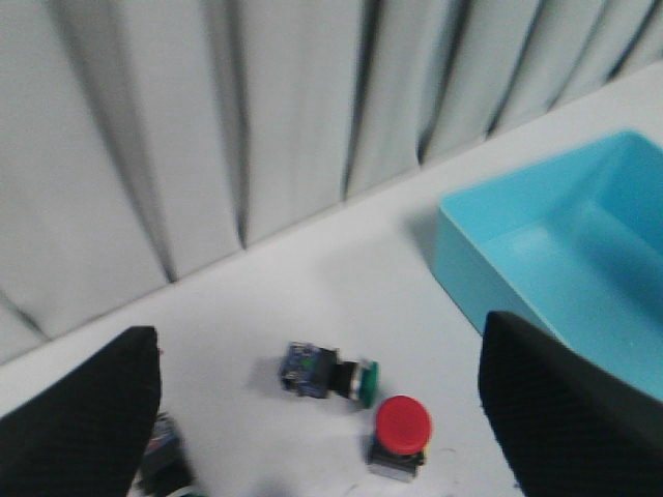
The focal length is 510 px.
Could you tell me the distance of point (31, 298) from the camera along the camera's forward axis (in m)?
0.408

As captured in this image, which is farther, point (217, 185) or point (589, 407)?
point (217, 185)

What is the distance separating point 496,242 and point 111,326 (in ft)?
1.300

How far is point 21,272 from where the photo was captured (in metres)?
0.381

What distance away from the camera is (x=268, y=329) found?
0.497 m

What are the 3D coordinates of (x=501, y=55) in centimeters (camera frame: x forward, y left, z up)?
(52.4, -17.4, 17.5)

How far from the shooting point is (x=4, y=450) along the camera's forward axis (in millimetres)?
64

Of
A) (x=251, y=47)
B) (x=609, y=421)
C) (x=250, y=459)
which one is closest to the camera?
(x=609, y=421)

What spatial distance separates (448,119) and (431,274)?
0.172m

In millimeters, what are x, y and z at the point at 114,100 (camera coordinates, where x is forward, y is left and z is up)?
(329, 140, 80)

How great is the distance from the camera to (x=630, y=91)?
2.552ft

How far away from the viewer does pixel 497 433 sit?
0.333ft

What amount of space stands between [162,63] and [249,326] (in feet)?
0.899

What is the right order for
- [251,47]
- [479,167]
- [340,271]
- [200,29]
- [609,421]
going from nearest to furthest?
[609,421] < [200,29] < [251,47] < [340,271] < [479,167]

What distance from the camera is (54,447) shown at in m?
0.069

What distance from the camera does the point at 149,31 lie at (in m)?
0.294

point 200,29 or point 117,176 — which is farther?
point 117,176

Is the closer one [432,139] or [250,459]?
[250,459]

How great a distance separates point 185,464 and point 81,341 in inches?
6.63

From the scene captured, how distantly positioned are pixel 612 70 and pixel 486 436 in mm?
580

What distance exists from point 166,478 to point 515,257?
1.273 ft

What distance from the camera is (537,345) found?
0.091 meters

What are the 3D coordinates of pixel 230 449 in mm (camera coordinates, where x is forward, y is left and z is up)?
(418, 83, -183)
